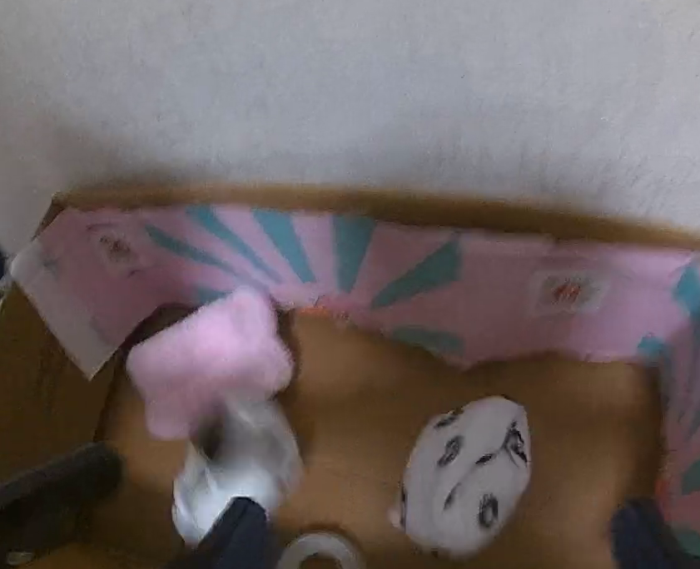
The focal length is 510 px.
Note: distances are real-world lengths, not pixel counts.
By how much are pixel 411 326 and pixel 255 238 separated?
7.8 centimetres

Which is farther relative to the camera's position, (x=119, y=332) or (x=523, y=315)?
(x=119, y=332)

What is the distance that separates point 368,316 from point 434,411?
5.2 cm

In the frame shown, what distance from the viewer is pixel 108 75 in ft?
0.537

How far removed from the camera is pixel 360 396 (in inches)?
9.11

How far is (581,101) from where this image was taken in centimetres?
13.6

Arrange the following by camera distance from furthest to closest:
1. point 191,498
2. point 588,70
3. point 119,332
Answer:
point 119,332 → point 191,498 → point 588,70

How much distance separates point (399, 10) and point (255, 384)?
0.169 m

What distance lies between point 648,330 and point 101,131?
24.0 cm

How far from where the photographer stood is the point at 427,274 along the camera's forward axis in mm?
193

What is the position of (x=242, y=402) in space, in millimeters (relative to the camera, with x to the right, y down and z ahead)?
(-48, 51, 220)

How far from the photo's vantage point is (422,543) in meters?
0.179

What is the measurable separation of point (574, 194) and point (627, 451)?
110 millimetres

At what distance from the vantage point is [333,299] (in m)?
0.232

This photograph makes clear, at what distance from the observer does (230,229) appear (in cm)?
21.0

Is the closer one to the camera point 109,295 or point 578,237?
point 578,237

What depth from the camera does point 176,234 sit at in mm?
223

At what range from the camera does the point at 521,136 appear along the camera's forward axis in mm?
154

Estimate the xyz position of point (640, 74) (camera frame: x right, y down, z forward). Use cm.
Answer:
(7.9, -6.4, 12.1)

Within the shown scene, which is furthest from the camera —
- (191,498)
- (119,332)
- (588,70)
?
(119,332)

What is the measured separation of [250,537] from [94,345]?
200mm

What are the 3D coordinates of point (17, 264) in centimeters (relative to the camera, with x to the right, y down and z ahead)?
(-16.7, -1.7, 21.7)

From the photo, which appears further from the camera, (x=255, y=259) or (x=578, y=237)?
(x=255, y=259)
